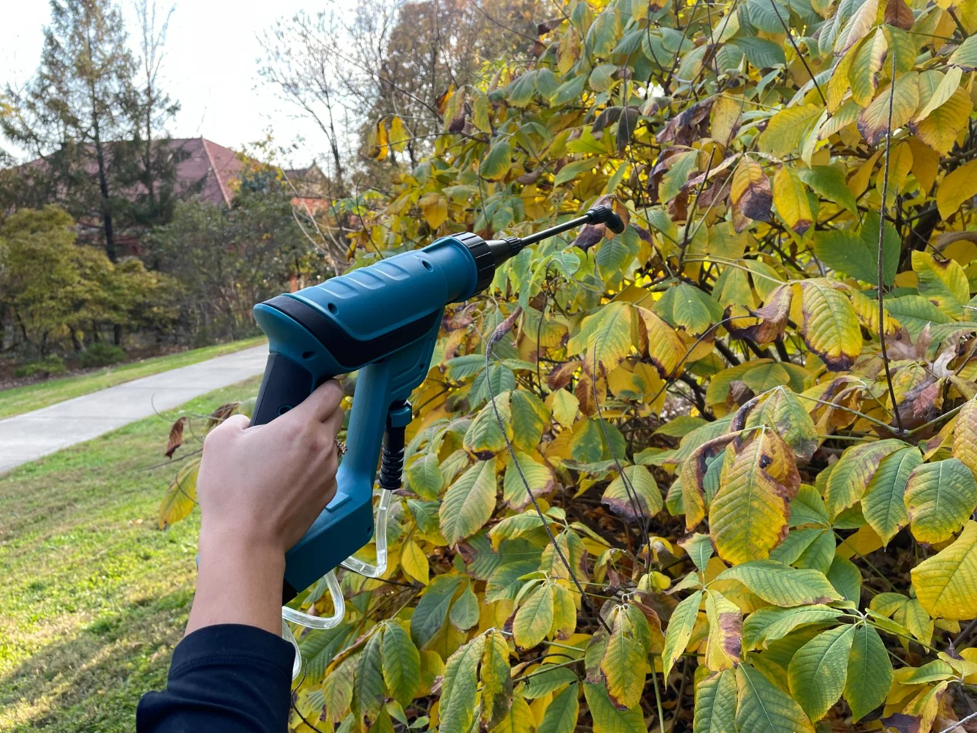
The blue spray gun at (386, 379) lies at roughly 66.1 centimeters from the camera.
